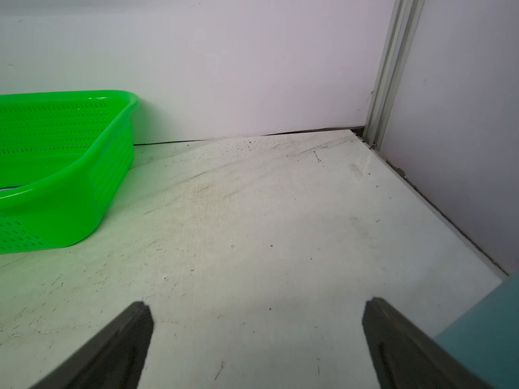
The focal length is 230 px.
Measured from the fingertips, the basket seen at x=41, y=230 is 0.263 m away.
